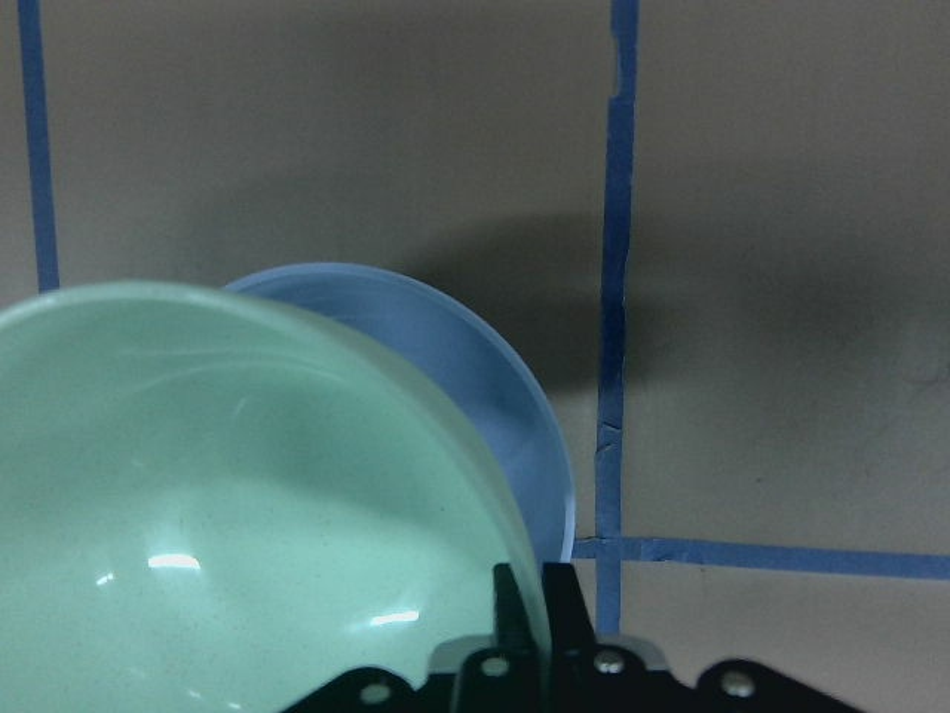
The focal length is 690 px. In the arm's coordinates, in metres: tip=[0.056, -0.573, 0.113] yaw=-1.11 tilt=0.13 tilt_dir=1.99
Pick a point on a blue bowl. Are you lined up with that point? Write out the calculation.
Blue bowl: at (477, 403)
Spot straight below the gripper: (544, 508)
Offset right in the image ≈ -0.026 m
Offset up in the image ≈ 0.031 m
Image right, in the arm's axes = (cos(yaw), sin(yaw)) = (cos(-1.11), sin(-1.11)) = (0.445, -0.896)
Image up, in the arm's axes = (-sin(yaw), cos(yaw)) = (0.896, 0.445)
Move = offset right × image right + offset up × image up = -0.026 × (0.445, -0.896) + 0.031 × (0.896, 0.445) = (0.016, 0.037) m
Goal = tip + move = (0.056, -0.573) + (0.016, 0.037) = (0.072, -0.536) m
Length of the move = √(0.016² + 0.037²) = 0.040 m
Lined up (within 0.02 m)? 0.040 ≥ 0.02, so no
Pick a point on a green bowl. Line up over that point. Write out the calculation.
Green bowl: at (221, 507)
Spot straight below the gripper: (544, 508)
Offset right in the image ≈ -0.086 m
Offset up in the image ≈ 0.015 m
Image right, in the arm's axes = (cos(yaw), sin(yaw)) = (cos(-1.11), sin(-1.11)) = (0.445, -0.896)
Image up, in the arm's axes = (-sin(yaw), cos(yaw)) = (0.896, 0.445)
Move = offset right × image right + offset up × image up = -0.086 × (0.445, -0.896) + 0.015 × (0.896, 0.445) = (-0.025, 0.084) m
Goal = tip + move = (0.056, -0.573) + (-0.025, 0.084) = (0.031, -0.489) m
Length of the move = √((-0.025)² + 0.084²) = 0.088 m
Lined up before moving (within 0.02 m)? 0.088 ≥ 0.02, so no
